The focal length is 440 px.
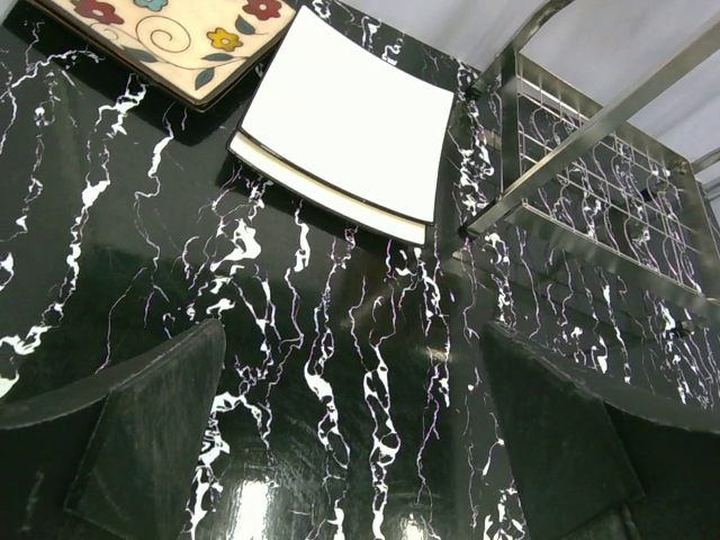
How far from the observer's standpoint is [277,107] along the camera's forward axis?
0.427 meters

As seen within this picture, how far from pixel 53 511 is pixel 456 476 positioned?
0.373 m

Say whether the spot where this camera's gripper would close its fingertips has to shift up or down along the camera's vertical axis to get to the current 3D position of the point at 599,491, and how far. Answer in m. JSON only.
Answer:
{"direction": "down", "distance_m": 0.020}

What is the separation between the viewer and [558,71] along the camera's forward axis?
2.236 ft

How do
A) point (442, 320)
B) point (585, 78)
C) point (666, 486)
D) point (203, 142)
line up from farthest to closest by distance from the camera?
point (585, 78) > point (442, 320) > point (203, 142) > point (666, 486)

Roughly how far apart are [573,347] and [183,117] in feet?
1.621

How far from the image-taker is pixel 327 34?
19.68 inches

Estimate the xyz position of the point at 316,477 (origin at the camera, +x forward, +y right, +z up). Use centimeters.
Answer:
(33.5, -3.5, -15.6)

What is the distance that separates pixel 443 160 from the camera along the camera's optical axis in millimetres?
557

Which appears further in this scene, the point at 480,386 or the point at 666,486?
the point at 480,386

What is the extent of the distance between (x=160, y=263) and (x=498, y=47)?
1.902ft

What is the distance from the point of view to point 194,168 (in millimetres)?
397

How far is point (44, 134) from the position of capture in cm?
35.0

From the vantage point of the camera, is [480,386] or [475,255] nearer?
[480,386]

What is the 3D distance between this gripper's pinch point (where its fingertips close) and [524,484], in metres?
0.067

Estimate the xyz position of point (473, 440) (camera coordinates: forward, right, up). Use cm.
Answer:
(40.7, 10.4, -15.5)

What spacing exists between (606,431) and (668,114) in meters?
0.877

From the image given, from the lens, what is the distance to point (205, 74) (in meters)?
0.413

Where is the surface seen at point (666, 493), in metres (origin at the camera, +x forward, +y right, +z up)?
(0.062, 0.044, -0.031)

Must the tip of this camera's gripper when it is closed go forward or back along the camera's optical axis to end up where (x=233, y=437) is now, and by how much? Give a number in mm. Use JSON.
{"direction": "forward", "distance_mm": 172}

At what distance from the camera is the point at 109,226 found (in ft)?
1.128

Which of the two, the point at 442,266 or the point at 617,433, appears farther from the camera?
the point at 442,266

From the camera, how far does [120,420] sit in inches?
3.21

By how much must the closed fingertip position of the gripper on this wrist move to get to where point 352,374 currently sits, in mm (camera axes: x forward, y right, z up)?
(234, -6, -68)

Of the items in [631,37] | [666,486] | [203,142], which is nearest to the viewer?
[666,486]

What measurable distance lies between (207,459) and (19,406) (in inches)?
10.33

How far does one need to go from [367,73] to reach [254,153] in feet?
0.632
